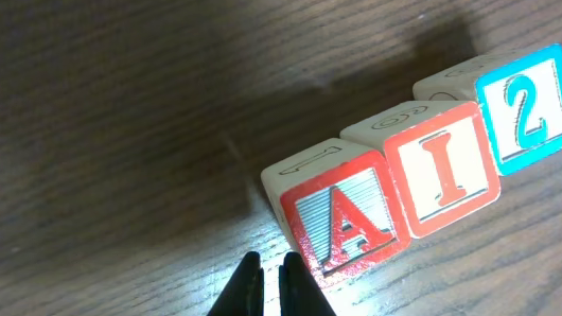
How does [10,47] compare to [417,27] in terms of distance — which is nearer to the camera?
[10,47]

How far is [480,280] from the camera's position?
143 millimetres

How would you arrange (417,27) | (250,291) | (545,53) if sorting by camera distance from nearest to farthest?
1. (250,291)
2. (545,53)
3. (417,27)

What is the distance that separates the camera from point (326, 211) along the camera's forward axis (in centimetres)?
8.9

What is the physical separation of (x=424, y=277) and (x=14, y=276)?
0.142m

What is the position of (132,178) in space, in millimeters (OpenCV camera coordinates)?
(-47, 6, 106)

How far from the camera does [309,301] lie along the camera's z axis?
2.73 inches

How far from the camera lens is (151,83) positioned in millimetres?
103

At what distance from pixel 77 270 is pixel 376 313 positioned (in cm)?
10.7

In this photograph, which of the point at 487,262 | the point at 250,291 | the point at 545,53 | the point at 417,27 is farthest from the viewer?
the point at 487,262

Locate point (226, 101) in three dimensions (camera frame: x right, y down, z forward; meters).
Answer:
(-0.018, -0.018, 0.109)

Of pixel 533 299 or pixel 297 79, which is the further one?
pixel 533 299

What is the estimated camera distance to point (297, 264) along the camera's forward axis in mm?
86

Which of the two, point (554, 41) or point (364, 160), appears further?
point (554, 41)

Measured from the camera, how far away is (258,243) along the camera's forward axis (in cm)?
11.9

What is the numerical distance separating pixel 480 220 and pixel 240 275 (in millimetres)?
106

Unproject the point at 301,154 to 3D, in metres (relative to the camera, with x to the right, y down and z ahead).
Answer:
(0.006, -0.001, 0.111)

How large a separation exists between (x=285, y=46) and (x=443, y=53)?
5.8 cm

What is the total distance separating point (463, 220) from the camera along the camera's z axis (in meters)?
0.137

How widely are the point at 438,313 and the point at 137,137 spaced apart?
13.2 centimetres

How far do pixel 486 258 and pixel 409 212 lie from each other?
7.2 centimetres

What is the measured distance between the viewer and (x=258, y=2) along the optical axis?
0.107 metres

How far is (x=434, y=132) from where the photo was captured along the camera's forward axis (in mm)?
93
